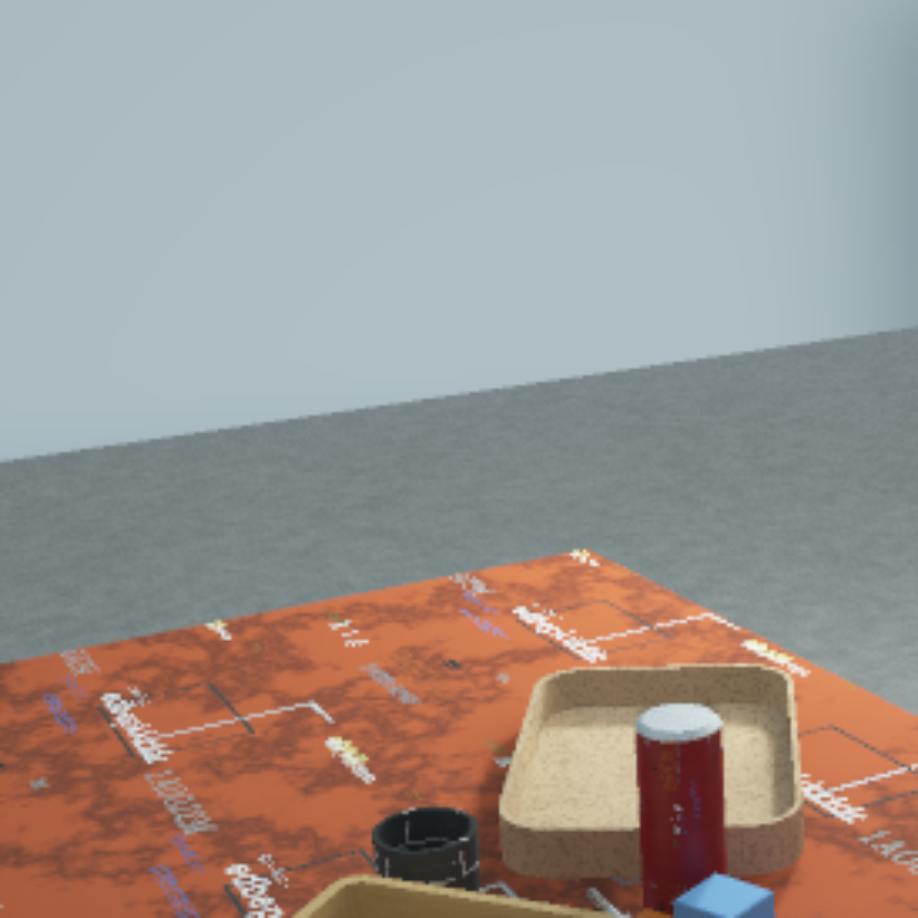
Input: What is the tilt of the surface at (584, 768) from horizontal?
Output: About 0 degrees.
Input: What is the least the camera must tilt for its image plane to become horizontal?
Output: About 77 degrees.
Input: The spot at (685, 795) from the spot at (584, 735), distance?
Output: About 0.34m.
